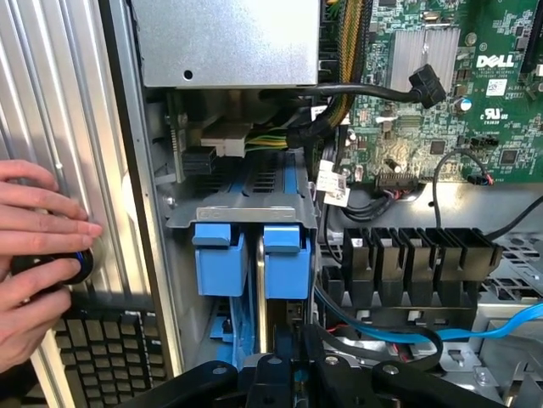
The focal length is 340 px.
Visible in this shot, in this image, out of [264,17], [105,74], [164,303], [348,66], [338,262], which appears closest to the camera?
[264,17]

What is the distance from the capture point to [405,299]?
0.228 metres

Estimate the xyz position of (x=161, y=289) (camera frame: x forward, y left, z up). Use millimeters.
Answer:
(148, 48, -36)

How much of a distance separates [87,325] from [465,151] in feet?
1.262

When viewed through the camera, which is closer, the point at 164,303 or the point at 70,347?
the point at 164,303

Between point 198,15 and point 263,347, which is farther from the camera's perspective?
point 263,347

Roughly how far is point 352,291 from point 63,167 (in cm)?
28.2

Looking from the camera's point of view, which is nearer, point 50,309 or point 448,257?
point 448,257

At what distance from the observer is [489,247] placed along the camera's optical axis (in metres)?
0.216

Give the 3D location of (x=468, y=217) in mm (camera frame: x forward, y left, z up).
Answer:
(302, -180, -8)

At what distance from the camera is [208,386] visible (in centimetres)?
10.1

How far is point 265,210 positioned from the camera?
0.146 meters

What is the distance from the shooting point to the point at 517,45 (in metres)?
0.236

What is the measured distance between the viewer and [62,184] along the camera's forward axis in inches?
12.56

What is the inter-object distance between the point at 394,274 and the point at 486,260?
0.061 m

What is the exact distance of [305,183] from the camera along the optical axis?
205 mm

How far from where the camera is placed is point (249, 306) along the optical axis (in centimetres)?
20.9

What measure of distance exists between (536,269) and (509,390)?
0.350ft

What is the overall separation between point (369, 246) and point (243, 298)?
0.091 m

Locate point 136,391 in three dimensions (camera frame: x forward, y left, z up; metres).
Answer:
(0.369, 0.151, -0.205)

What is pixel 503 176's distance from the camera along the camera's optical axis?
27.2 cm

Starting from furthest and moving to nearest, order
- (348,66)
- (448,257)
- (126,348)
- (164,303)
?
1. (126,348)
2. (448,257)
3. (348,66)
4. (164,303)

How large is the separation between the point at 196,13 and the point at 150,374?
1.208 ft
